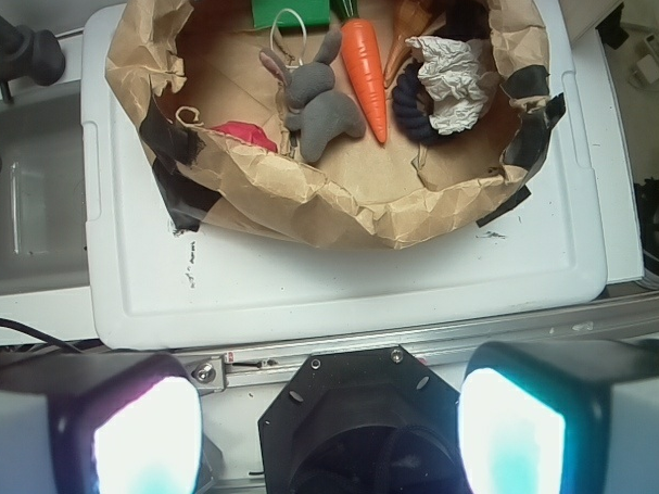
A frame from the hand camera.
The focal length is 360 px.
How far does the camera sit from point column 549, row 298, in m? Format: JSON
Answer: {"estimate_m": 0.278}
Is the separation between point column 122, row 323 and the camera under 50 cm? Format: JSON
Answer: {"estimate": true}
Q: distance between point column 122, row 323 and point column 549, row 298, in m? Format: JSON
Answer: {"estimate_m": 0.335}
